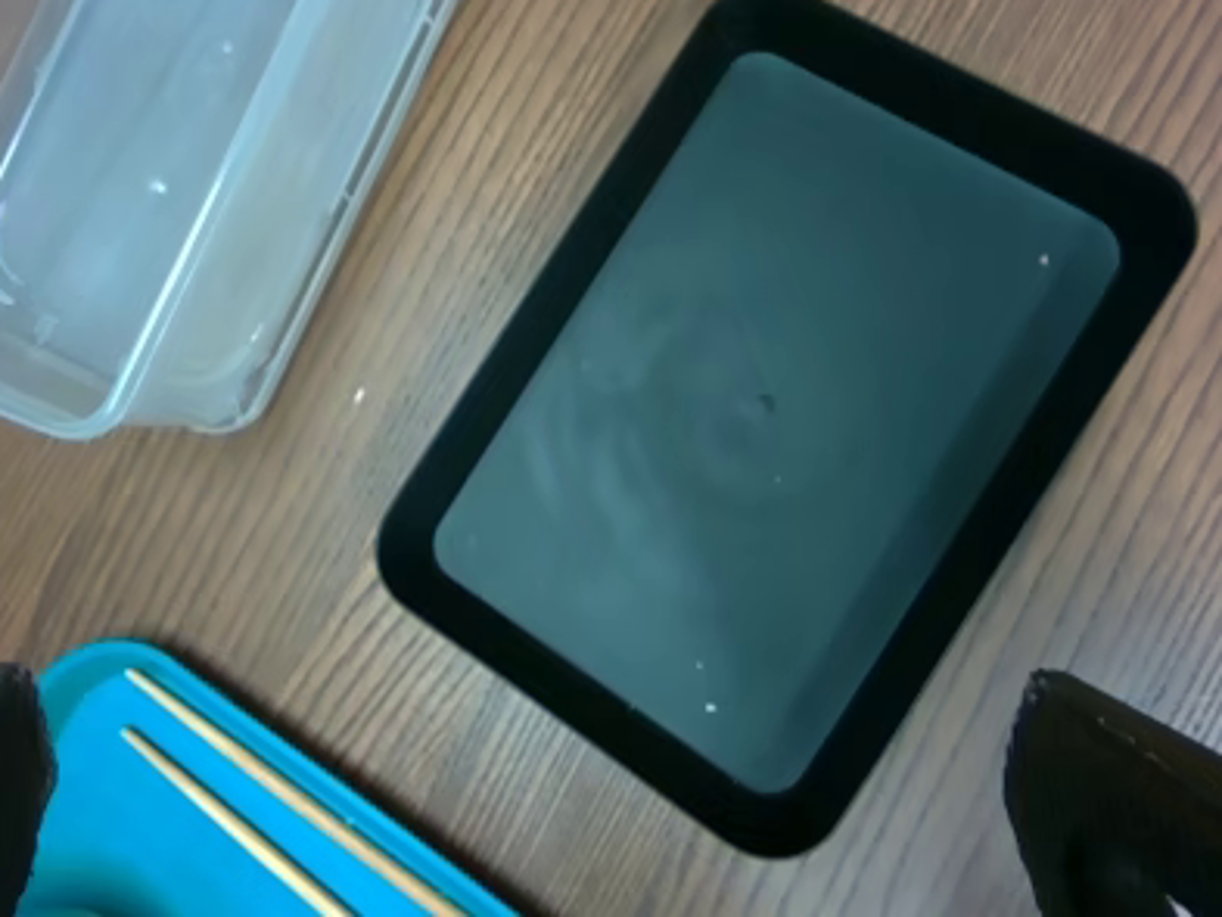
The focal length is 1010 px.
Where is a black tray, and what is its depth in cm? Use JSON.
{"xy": [893, 265], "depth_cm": 38.5}
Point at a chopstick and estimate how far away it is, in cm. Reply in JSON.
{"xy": [169, 700], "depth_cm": 41.6}
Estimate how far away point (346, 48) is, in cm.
39.5
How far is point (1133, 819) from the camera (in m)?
0.076
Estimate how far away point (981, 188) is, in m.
0.382
